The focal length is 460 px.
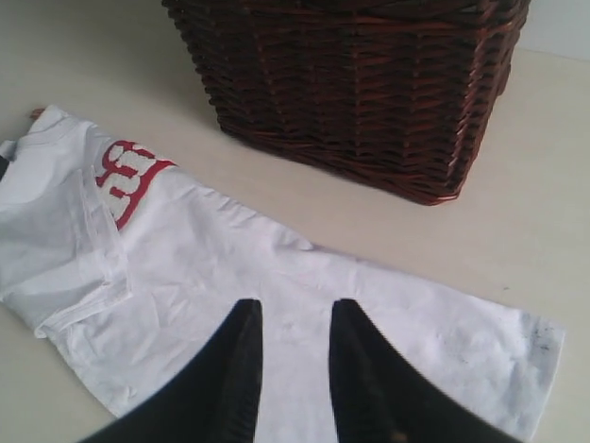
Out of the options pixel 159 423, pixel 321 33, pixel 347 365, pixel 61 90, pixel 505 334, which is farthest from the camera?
pixel 61 90

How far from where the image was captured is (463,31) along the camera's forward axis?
0.950ft

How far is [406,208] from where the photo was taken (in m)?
0.468

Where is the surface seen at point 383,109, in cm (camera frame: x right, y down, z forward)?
(7.3, -9.3, 38.1)

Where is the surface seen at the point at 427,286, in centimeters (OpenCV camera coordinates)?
(11.9, 5.9, 42.3)

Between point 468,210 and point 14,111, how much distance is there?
58.8cm

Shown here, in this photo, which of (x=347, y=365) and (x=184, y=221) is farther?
(x=184, y=221)

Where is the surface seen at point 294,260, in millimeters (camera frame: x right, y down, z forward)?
(-1, 38, 454)

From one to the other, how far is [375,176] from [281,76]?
0.139 metres

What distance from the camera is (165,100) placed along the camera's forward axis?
1.957ft

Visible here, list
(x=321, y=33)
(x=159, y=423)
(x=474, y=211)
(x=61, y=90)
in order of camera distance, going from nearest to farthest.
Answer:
(x=159, y=423)
(x=321, y=33)
(x=474, y=211)
(x=61, y=90)

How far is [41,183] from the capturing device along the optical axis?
1.773 feet

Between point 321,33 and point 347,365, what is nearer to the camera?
point 347,365

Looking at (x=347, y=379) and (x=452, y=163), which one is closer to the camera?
(x=347, y=379)

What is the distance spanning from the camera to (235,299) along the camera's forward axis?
0.440 m

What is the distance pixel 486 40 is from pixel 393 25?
0.060 m

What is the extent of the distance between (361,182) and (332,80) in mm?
142

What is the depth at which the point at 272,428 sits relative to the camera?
382 mm

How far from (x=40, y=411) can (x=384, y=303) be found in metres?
0.317

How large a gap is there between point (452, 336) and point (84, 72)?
0.582 meters

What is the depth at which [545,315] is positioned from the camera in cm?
39.7

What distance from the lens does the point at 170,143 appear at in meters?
0.558

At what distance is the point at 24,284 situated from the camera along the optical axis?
464mm
